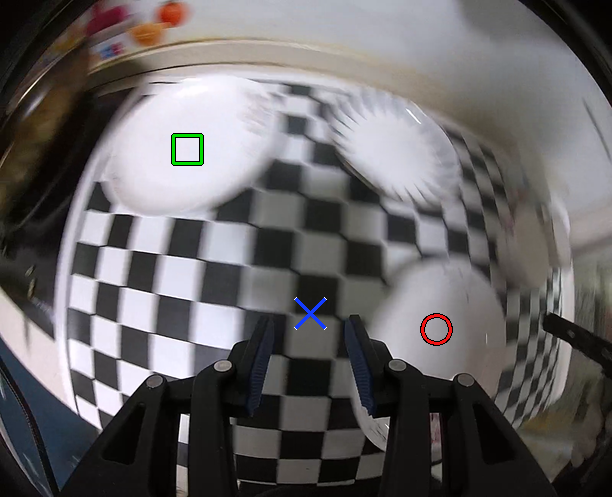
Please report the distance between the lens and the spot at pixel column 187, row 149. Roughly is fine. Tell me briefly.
The spot at pixel column 187, row 149 sits about 21 cm away.
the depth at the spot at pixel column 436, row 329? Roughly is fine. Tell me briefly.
Approximately 21 cm.
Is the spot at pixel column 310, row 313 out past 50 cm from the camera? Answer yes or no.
No
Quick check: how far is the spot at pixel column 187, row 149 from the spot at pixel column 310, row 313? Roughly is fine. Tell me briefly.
It's about 21 cm.
